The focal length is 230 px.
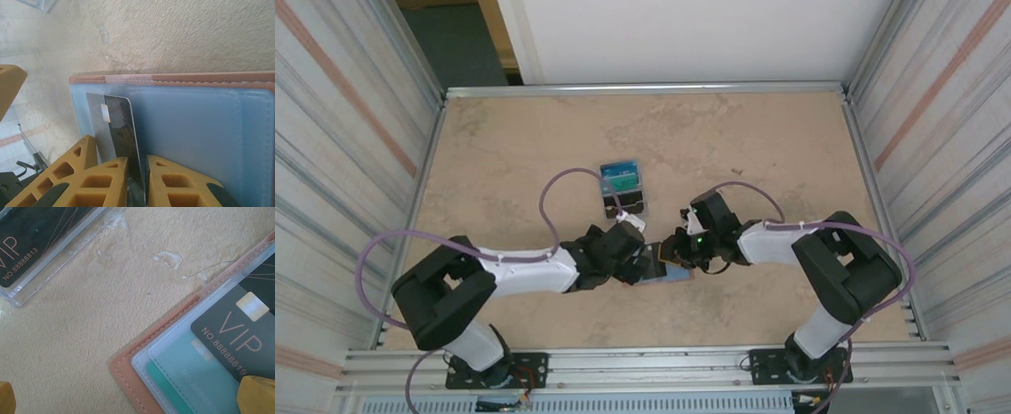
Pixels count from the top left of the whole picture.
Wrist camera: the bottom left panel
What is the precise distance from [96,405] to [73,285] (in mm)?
67

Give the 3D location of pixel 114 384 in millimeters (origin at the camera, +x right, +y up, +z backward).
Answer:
(-12, -38, -117)

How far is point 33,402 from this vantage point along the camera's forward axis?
0.396 feet

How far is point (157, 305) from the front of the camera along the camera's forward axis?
12.1cm

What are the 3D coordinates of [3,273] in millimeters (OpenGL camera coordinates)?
(-74, 20, -120)

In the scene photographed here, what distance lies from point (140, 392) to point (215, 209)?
106 mm

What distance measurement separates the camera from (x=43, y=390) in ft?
0.398

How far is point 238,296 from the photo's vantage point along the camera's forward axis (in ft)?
0.345

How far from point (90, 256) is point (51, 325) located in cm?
4.5

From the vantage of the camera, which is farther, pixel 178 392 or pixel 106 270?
pixel 106 270

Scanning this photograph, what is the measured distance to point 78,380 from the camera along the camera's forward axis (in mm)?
120

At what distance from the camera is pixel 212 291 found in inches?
4.58

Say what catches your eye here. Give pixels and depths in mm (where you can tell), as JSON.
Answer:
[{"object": "teal credit card", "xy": [182, 409], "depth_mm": 101}, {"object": "clear acrylic stand", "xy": [26, 231]}, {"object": "dark VIP credit card", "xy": [264, 325], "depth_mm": 101}, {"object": "salmon-pink card holder", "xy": [133, 380], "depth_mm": 115}]

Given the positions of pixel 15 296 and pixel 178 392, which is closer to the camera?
pixel 178 392

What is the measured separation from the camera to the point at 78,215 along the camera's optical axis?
0.123 meters

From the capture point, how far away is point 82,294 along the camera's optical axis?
128mm
